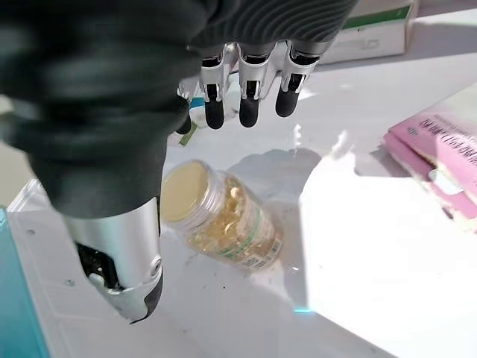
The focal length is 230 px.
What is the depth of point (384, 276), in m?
0.14
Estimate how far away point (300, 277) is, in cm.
16.4
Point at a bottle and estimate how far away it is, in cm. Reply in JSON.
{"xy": [209, 209], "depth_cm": 13.1}
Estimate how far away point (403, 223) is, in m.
0.15
